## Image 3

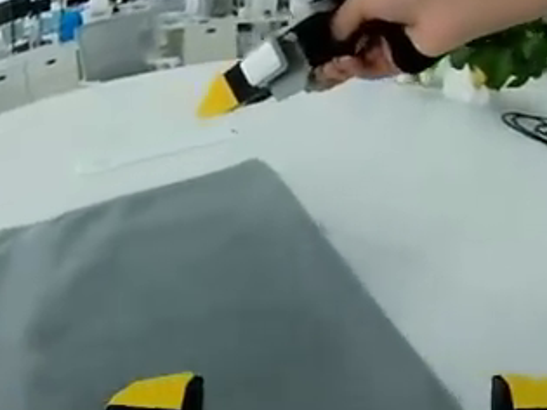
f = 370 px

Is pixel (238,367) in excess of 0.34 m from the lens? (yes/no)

no

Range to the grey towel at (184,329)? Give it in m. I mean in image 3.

0.242

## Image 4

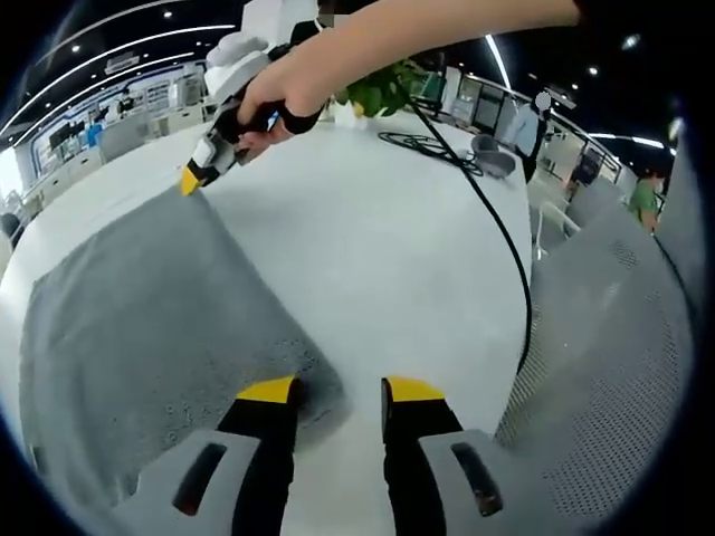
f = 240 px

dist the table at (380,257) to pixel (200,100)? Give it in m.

3.586

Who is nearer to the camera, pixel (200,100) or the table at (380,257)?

table at (380,257)

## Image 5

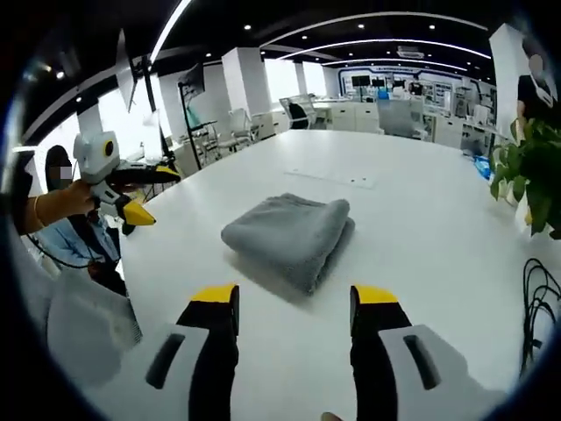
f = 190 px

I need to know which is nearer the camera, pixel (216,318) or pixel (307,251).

pixel (216,318)

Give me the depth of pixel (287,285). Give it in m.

0.259

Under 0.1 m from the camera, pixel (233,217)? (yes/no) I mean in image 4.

no

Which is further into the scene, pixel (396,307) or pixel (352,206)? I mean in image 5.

pixel (352,206)

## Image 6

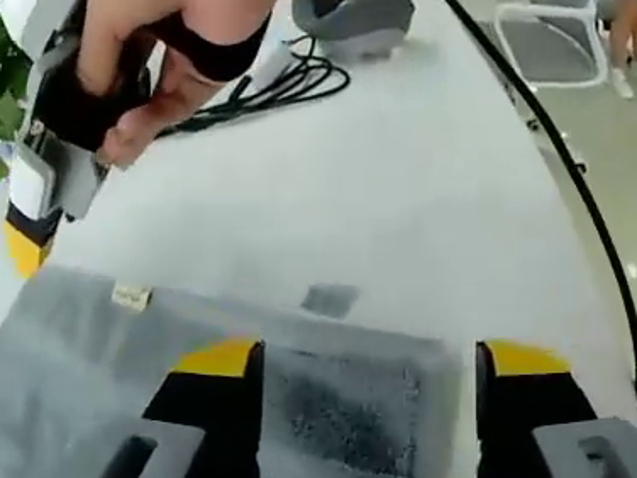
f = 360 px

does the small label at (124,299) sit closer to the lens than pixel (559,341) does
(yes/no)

no

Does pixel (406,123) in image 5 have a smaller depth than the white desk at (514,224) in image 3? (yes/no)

no

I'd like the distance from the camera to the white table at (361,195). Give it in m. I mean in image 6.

0.215

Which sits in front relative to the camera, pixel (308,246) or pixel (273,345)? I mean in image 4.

pixel (273,345)

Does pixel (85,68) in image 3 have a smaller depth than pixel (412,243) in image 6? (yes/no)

no

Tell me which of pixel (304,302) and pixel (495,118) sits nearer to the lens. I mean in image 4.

pixel (304,302)

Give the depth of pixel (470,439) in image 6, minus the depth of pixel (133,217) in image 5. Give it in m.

-0.078

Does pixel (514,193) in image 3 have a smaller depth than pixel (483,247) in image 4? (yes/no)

no

